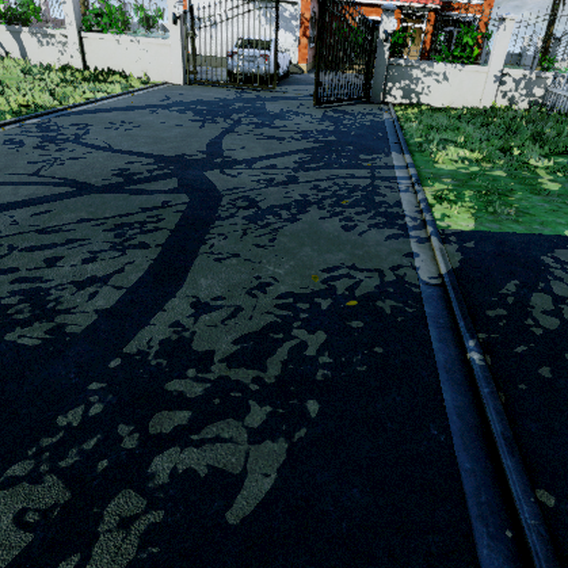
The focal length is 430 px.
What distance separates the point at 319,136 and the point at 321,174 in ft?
8.28

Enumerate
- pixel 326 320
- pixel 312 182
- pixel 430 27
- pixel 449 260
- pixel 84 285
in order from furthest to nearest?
pixel 430 27
pixel 312 182
pixel 449 260
pixel 84 285
pixel 326 320

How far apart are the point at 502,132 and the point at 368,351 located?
8051 millimetres

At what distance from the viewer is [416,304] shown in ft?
11.3

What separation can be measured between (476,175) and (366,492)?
583cm

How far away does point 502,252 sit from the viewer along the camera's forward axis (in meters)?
4.23

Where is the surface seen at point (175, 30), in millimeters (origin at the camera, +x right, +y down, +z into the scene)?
(-3218, -7643, 12867)

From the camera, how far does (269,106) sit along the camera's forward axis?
36.2 ft

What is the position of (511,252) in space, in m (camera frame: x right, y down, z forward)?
(2.30, -0.32, 4.23)

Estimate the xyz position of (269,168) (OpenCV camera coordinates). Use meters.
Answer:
(-0.20, -1.71, 6.34)

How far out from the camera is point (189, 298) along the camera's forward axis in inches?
131

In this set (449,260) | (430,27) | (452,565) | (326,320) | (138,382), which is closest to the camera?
(452,565)

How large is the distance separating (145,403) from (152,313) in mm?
851

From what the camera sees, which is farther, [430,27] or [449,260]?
[430,27]

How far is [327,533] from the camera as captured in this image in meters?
1.88

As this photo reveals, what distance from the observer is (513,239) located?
4.50 m

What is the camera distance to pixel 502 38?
11.6 m

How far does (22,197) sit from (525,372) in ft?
16.9

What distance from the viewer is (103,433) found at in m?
2.28

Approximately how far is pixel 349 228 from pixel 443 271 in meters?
1.19

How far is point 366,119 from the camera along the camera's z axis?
10.3m

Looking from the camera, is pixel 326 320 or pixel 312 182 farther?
pixel 312 182
